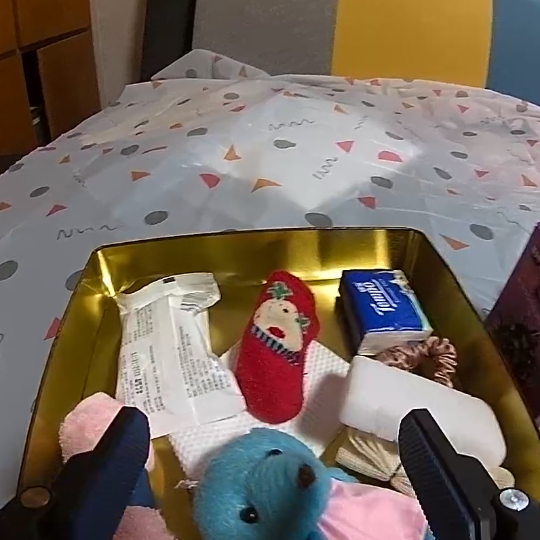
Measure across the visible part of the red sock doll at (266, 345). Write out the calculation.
Physical size ≈ 4.4 cm
Edges: (240, 340), (306, 353)
Apparent size = √((306 − 240)² + (353 − 340)²) = 67 px
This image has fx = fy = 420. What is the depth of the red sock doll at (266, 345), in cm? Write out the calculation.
Depth = focal length × physical size / apparent size = 420 × 4.4 / 67 = 27.6 cm
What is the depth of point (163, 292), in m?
0.295
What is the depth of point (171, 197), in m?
0.470
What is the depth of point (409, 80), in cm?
86.8
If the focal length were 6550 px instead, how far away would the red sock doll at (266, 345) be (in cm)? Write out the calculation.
Depth = focal length × physical size / apparent size = 6550 × 4.4 / 67 = 430.1 cm
